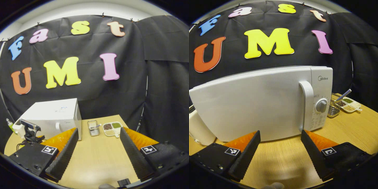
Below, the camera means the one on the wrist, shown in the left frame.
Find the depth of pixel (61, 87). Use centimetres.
Close to 80 centimetres.
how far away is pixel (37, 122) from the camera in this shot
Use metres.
It's 0.43 metres away.
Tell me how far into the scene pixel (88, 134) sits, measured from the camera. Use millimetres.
It's roughly 579 millimetres from the lens.
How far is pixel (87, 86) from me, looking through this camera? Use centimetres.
It's 83 centimetres away.
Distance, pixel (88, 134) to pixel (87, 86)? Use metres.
Around 0.50 metres, point to point.
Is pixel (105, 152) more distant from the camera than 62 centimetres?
no
